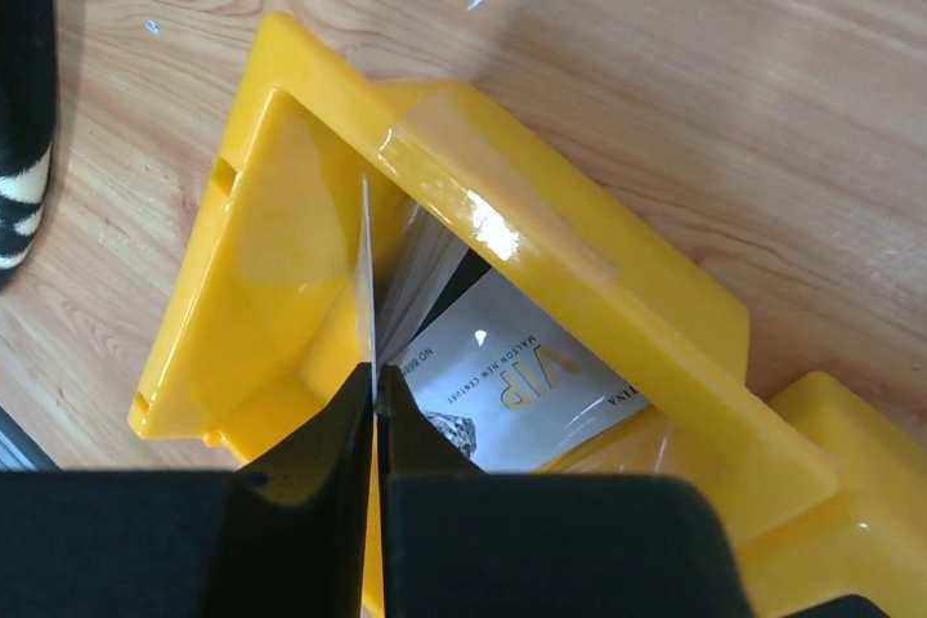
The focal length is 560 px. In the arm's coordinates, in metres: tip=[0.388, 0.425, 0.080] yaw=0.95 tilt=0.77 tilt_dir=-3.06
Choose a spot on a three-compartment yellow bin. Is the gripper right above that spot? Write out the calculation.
Three-compartment yellow bin: at (829, 492)
Where the gripper would land: (437, 342)
Gap right in the picture ≈ 0.093 m
Gap up in the picture ≈ 0.016 m (measured in the arm's xy plane; from this camera angle, the point appears below the landing spot)
Picture right, in the arm's axes = (cos(yaw), sin(yaw)) = (cos(0.95), sin(0.95)) = (0.582, 0.813)
Picture up, in the arm's axes = (-sin(yaw), cos(yaw)) = (-0.813, 0.582)
Move = gap right × picture right + gap up × picture up = 0.093 × (0.582, 0.813) + 0.016 × (-0.813, 0.582) = (0.041, 0.085) m
New position = tip + move = (0.388, 0.425) + (0.041, 0.085) = (0.429, 0.510) m
Length of the move = √(0.041² + 0.085²) = 0.094 m
Lined up (within 0.02 m)? 0.094 ≥ 0.02, so no
